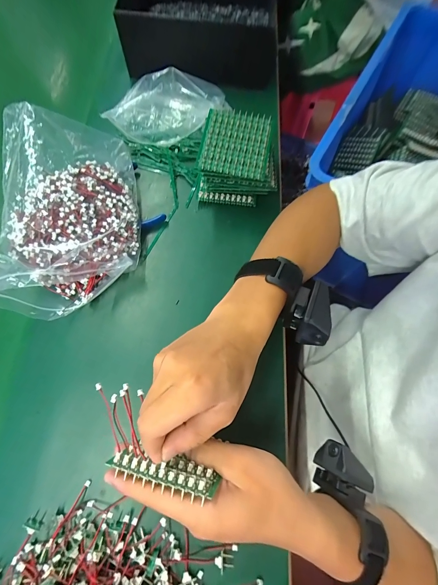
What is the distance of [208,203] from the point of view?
14.87 inches

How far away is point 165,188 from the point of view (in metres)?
0.393

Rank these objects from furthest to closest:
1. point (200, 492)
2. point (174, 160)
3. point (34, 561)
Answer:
point (174, 160)
point (34, 561)
point (200, 492)

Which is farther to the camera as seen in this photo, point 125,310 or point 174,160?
point 174,160

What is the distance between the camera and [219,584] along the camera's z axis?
24.4 centimetres

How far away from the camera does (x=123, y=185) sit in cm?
34.2

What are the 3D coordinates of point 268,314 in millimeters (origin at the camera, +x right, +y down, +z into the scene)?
(42, 19, 233)

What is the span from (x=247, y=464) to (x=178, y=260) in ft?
0.760

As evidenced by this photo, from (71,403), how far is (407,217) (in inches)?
15.87

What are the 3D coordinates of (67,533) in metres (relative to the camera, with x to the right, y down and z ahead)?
(-0.139, 0.221, 0.250)

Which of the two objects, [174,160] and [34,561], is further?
[174,160]

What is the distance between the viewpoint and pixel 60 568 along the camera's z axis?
23.4cm

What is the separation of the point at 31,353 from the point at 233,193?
0.318 metres

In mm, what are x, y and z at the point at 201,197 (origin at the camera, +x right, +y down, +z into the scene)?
(-23, -131, 376)

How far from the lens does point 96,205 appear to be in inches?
12.51

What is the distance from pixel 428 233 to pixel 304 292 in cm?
12.5

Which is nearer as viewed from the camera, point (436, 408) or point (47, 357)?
point (436, 408)

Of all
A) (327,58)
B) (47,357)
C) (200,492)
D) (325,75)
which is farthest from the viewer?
(325,75)

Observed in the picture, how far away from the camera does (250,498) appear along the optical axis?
0.187m

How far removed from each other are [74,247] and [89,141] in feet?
0.495

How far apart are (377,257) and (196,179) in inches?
10.20

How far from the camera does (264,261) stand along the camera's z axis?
0.878ft

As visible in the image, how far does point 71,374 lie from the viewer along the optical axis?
1.042 ft
